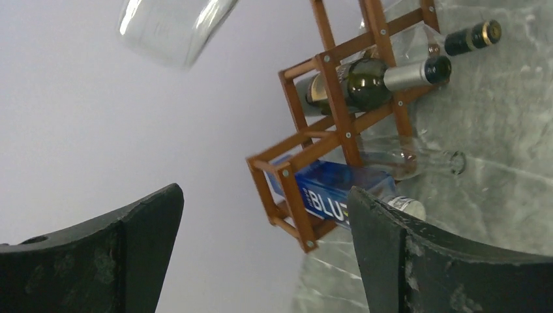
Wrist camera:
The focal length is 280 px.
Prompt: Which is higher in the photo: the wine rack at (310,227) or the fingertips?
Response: the fingertips

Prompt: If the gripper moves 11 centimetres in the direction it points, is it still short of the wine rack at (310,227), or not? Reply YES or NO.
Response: NO

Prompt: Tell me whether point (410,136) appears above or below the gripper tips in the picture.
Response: above

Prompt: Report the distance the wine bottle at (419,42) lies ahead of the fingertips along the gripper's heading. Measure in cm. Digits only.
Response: 29.2

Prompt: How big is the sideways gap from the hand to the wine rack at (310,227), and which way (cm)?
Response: 5.1 right

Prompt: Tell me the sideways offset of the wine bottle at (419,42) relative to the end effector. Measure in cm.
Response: 20.4 right

